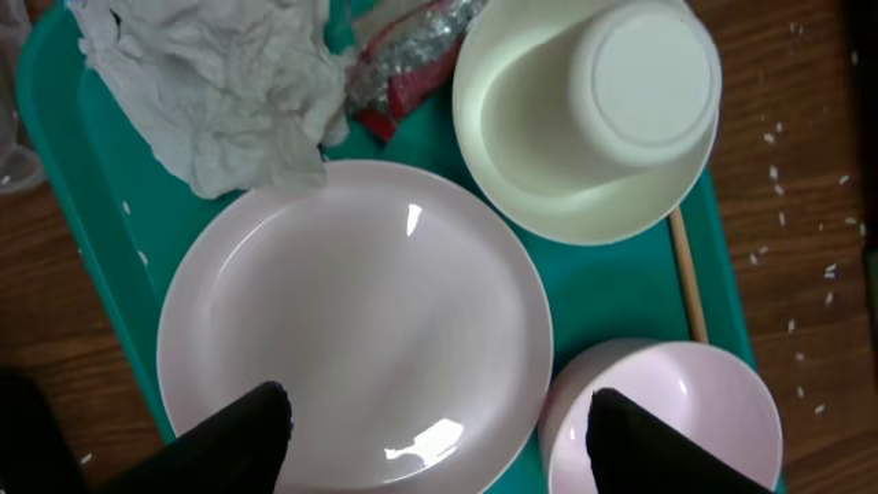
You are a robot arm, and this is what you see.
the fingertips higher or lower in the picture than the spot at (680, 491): Higher.
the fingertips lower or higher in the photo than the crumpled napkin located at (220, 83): Lower.
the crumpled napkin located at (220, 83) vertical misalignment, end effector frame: 5.4 centimeters up.
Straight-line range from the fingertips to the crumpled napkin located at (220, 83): 14.8 centimeters.
